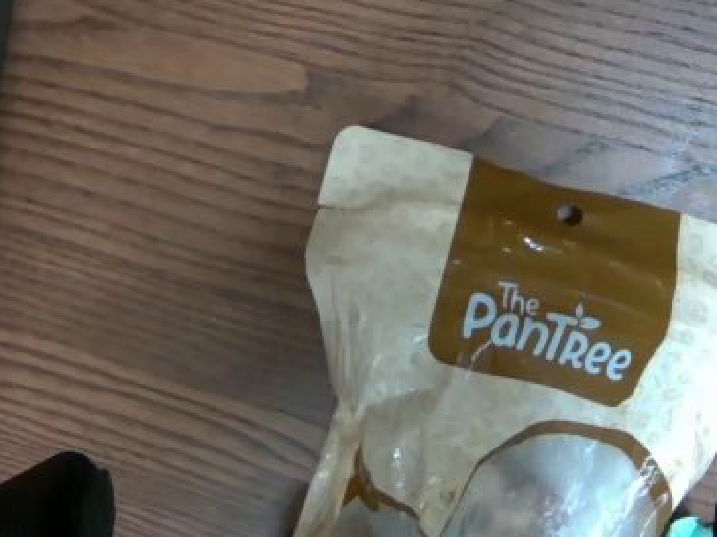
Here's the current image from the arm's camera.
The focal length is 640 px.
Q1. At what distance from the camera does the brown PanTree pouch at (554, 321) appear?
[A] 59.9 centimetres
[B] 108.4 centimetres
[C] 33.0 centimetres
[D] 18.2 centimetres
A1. [D]

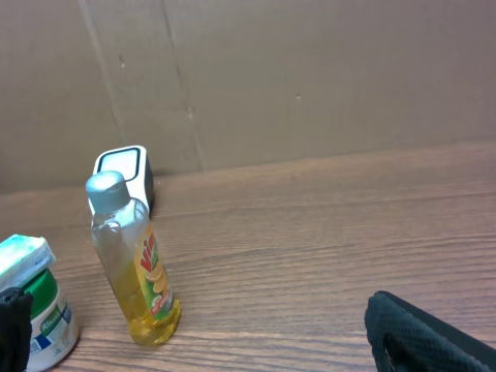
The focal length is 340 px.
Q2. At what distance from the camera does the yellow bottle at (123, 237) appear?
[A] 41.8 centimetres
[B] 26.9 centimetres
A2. [B]

